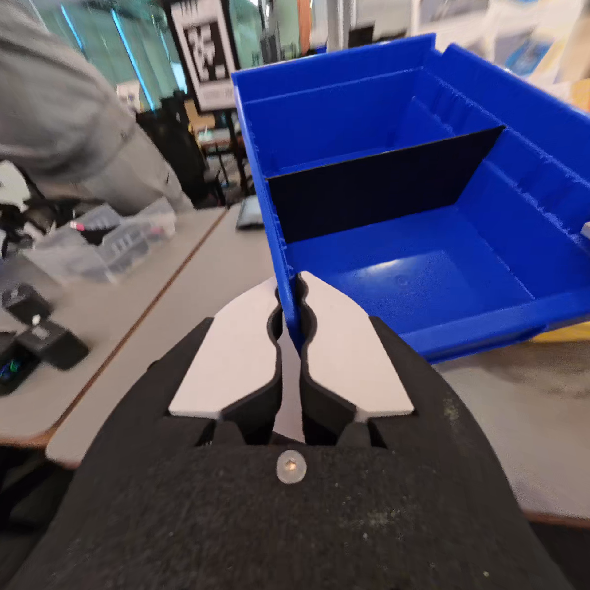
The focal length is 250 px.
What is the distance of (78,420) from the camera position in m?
0.32

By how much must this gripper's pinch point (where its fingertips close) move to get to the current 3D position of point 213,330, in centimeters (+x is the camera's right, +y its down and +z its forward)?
(-2.8, 2.2, -5.5)

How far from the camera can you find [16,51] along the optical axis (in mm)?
620

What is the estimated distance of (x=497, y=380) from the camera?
278 millimetres

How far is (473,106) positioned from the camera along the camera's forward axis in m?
0.22

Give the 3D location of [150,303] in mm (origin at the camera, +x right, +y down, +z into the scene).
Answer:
(-292, 16, 499)

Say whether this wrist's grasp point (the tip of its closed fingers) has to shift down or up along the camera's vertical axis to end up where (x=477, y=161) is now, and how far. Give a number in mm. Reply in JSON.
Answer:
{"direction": "up", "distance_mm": 108}

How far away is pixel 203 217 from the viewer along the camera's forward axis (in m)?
0.83

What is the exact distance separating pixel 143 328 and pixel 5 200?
2.623 feet

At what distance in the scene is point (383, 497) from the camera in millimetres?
45

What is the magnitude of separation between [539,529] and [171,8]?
1.38 metres

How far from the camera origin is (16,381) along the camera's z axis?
38.4 centimetres

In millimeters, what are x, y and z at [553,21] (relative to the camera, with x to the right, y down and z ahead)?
(465, -492, 445)

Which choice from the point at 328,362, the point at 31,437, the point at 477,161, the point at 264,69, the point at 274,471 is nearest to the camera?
the point at 274,471

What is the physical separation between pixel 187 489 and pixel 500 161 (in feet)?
0.95

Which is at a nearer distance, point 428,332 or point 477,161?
point 428,332

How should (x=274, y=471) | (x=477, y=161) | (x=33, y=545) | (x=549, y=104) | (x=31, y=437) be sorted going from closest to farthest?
(x=274, y=471) → (x=549, y=104) → (x=477, y=161) → (x=31, y=437) → (x=33, y=545)

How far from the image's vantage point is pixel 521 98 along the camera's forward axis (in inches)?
7.35

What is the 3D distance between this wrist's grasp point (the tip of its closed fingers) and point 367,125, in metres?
0.26

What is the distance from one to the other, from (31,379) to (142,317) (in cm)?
17.5

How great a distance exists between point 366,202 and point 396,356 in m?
0.19

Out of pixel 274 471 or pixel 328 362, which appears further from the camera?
pixel 328 362

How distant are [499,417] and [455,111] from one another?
30.5 cm

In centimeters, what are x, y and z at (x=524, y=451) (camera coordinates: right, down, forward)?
(21.0, 14.3, 22.7)

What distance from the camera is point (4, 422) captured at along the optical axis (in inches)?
13.32

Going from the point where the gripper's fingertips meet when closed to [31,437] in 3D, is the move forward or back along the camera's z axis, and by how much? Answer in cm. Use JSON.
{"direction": "forward", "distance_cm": 17.5}

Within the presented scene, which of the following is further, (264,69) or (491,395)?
(491,395)
